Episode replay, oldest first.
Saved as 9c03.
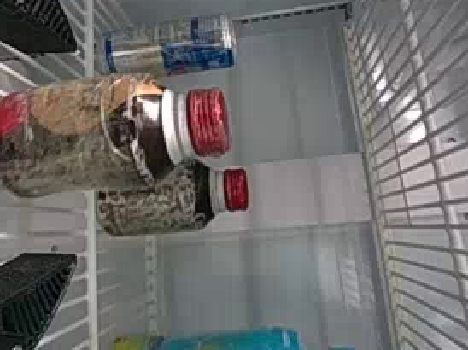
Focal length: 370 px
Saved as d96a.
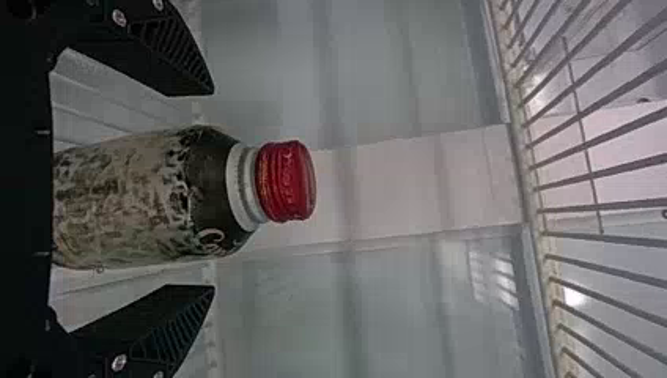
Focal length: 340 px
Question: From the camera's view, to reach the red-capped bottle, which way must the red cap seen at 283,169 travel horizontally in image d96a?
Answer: Left

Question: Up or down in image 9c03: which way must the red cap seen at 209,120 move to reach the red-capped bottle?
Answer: Down

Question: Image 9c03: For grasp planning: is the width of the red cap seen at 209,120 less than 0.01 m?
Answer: No

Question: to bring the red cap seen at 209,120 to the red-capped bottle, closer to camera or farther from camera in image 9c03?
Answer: Farther

